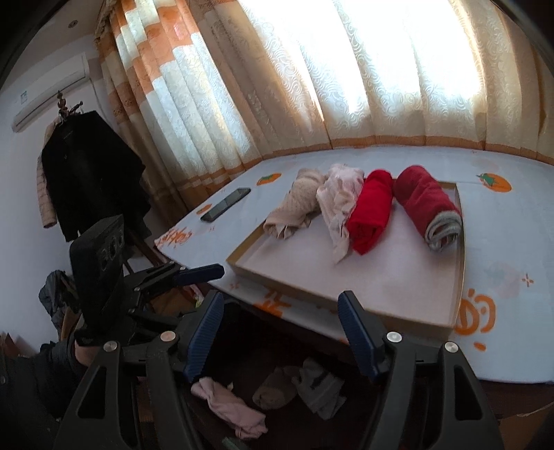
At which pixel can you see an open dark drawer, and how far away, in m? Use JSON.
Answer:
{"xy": [242, 381], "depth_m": 0.314}

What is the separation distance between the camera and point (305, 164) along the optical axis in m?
0.63

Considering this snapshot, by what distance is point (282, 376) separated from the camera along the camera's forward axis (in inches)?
11.67

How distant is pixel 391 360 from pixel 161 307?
182.9cm

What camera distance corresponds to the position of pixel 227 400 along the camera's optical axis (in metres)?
0.26

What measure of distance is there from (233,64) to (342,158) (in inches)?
20.39

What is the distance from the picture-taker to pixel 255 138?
805 millimetres

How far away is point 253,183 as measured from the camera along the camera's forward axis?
65.4 cm

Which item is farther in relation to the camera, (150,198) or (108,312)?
(150,198)

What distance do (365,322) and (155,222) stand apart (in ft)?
6.06

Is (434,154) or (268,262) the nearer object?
(268,262)

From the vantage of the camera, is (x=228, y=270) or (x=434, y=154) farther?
(x=434, y=154)

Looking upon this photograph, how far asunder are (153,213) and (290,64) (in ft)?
5.07

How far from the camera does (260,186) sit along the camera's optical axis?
610 millimetres

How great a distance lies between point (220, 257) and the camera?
0.39m

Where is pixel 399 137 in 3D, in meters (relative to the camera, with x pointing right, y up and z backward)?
(0.346, 0.290, -0.494)

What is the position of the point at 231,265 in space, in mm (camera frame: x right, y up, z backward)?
(-72, -40, -311)

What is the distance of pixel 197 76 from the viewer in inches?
26.01
